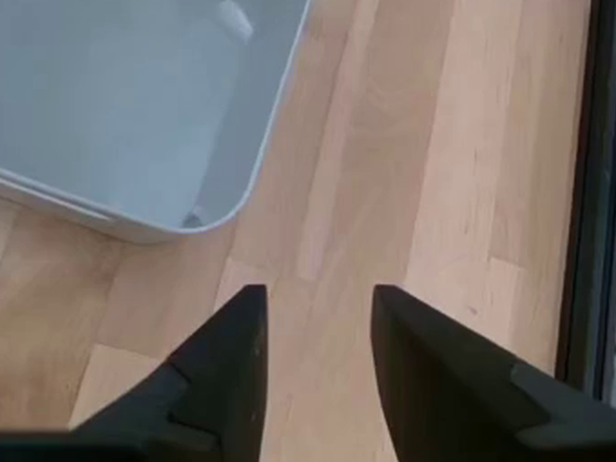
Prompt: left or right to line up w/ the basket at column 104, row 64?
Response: left

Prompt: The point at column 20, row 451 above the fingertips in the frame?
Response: no

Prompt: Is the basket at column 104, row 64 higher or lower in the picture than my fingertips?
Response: higher

